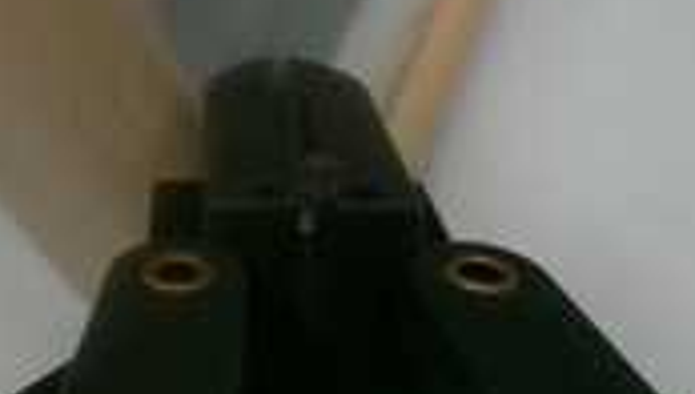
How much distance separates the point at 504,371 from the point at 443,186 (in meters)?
0.117

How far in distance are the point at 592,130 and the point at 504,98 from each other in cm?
1.8

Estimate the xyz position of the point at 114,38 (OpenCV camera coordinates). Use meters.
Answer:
(-0.028, -0.019, 0.101)

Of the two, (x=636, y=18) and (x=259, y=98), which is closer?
(x=259, y=98)

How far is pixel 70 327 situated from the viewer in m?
0.156

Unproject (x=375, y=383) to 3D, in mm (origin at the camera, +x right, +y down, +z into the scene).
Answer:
(2, 17, 84)

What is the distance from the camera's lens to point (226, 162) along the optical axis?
0.083 metres

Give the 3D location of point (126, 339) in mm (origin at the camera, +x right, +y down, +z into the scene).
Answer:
(-16, 10, 63)

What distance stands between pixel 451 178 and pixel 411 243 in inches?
4.07

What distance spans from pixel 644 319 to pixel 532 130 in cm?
4.2

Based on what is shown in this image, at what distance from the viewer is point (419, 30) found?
17.7cm

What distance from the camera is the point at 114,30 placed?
101mm

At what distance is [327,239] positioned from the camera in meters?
0.077

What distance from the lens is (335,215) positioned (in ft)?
0.250

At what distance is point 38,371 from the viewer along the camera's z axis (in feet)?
0.495

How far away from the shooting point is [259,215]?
7.6cm

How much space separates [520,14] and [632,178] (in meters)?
0.045

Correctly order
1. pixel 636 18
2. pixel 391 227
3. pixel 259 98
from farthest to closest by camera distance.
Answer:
pixel 636 18
pixel 259 98
pixel 391 227

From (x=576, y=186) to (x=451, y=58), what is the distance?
0.035 metres

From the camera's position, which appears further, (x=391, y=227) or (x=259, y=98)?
(x=259, y=98)

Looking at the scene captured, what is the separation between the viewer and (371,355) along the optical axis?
83mm

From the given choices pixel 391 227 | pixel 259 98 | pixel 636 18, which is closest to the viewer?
pixel 391 227
